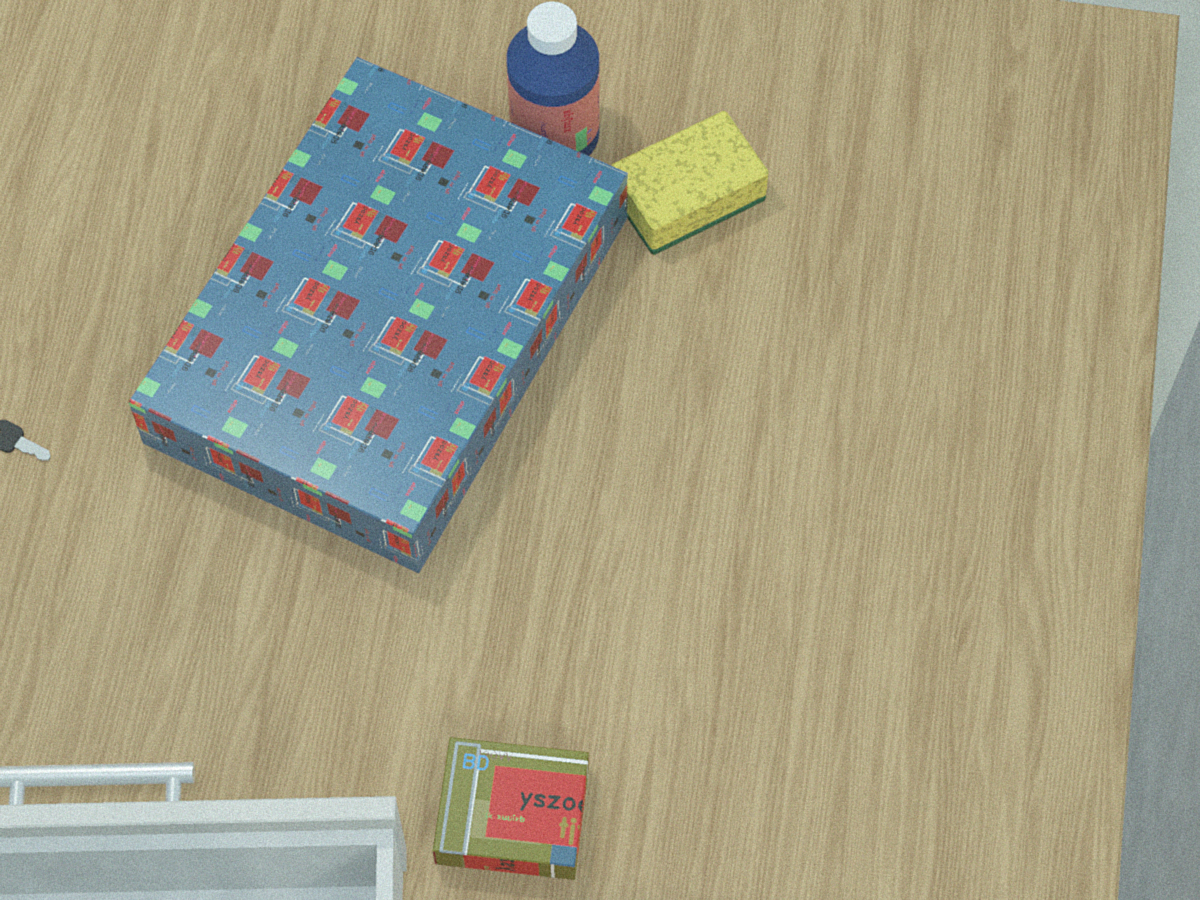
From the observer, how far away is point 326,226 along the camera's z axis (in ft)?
5.348

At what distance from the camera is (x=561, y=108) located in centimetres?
165.3

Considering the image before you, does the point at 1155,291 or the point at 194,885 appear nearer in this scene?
the point at 194,885

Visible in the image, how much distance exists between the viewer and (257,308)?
1604 millimetres

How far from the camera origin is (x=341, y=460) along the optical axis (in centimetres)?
155.8

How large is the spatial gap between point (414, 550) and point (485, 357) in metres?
0.126

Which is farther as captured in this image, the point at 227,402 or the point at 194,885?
the point at 227,402

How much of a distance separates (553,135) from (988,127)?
0.947 ft

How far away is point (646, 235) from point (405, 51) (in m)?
0.220

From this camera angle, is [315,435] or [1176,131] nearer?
[315,435]

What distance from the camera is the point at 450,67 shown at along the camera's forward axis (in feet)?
5.745

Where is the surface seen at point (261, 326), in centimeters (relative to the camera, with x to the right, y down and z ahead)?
(-20.5, -7.5, 159.9)

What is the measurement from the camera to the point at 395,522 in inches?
60.64

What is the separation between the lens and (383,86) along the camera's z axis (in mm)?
1676

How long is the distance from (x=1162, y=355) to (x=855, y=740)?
108.9 cm

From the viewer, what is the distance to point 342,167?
1649mm

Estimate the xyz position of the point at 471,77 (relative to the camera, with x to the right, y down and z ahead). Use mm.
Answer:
(-85, -246, 1748)
